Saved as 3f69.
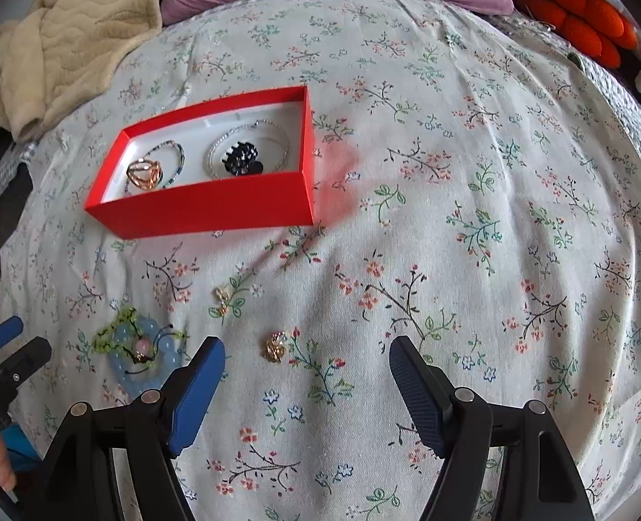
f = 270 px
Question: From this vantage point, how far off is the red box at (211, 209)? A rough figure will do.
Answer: 0.17 m.

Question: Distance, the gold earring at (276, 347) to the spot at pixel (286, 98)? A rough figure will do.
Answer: 0.18 m.

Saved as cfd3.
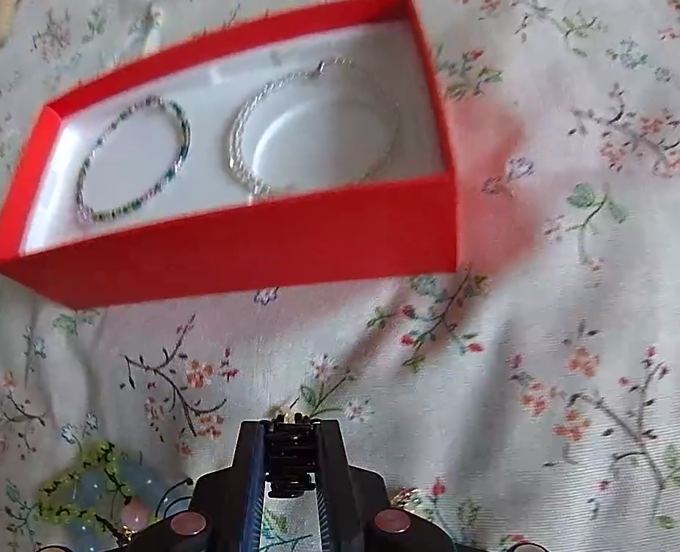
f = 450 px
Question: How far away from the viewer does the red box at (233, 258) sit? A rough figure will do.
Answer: 0.15 m.

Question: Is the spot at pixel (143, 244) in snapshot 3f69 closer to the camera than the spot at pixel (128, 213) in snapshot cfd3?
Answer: No.

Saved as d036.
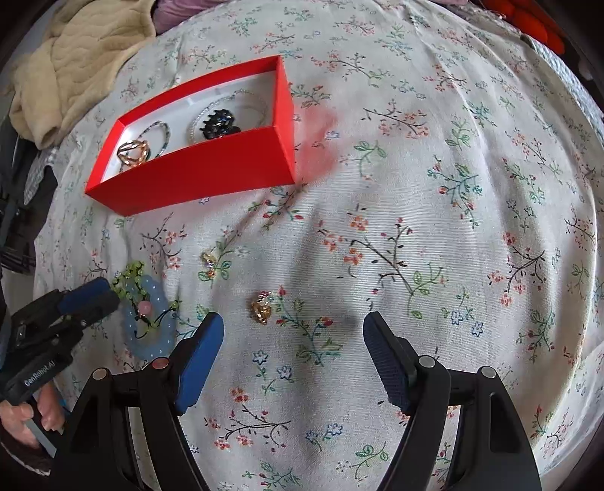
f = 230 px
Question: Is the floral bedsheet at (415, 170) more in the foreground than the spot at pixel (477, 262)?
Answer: No.

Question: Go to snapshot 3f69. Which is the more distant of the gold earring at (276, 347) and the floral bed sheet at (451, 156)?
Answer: The floral bed sheet.

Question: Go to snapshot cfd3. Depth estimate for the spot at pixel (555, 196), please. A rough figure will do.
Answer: 0.15 m.

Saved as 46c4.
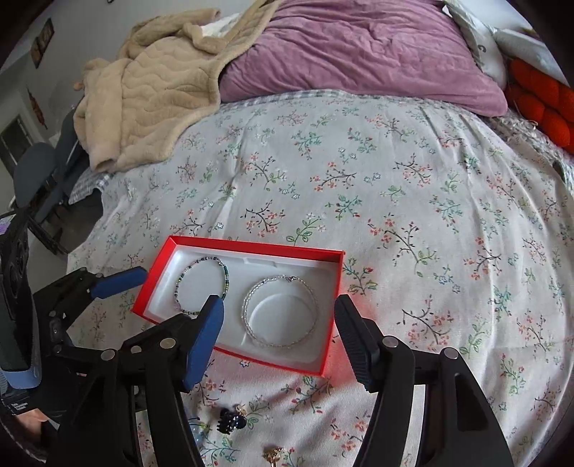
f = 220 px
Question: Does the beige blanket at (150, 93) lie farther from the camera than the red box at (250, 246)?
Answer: Yes.

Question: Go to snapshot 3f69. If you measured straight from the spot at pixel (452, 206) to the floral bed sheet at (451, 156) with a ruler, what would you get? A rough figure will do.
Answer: 0.05 m.

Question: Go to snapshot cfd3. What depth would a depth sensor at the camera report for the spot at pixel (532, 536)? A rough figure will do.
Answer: 0.12 m.

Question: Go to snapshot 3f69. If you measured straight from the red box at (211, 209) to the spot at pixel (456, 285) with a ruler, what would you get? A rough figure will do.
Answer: 0.17 m.

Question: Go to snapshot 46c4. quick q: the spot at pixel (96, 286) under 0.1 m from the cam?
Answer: No.

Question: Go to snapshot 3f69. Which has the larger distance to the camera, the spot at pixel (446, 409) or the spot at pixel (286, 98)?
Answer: The spot at pixel (286, 98).

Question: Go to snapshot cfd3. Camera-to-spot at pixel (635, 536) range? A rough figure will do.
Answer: 0.10 m.

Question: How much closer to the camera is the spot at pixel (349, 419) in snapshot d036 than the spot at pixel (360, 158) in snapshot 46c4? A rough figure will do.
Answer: 0.17 m.

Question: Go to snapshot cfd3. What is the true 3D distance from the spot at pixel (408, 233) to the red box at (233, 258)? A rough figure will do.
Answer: 0.06 m.

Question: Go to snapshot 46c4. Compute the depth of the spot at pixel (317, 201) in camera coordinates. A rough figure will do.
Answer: 0.26 m.

